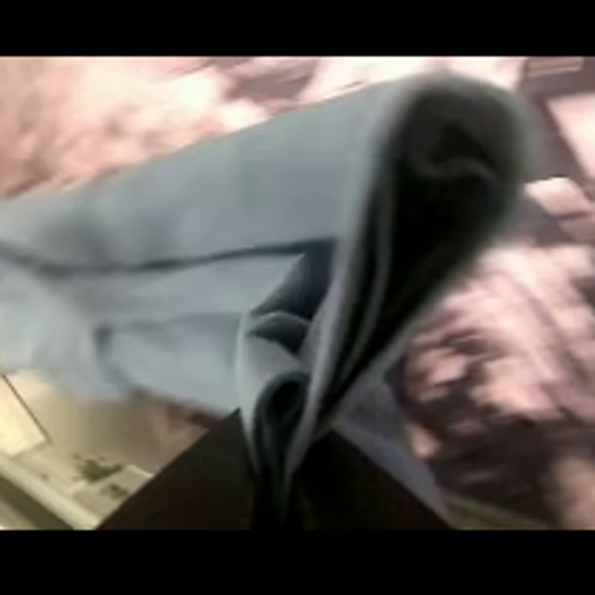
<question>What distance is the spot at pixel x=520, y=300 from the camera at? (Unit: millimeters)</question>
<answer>Approximately 260 millimeters.</answer>
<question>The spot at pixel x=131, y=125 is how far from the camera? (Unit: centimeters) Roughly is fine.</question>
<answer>Approximately 41 centimeters.</answer>
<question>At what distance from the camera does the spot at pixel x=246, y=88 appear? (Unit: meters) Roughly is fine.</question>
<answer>Approximately 0.33 meters.</answer>
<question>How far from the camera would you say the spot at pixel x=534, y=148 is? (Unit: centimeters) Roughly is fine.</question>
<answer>Approximately 23 centimeters.</answer>
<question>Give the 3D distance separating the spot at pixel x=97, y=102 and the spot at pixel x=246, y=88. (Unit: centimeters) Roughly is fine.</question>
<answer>Approximately 15 centimeters.</answer>
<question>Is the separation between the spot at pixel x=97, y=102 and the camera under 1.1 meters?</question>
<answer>Yes.</answer>
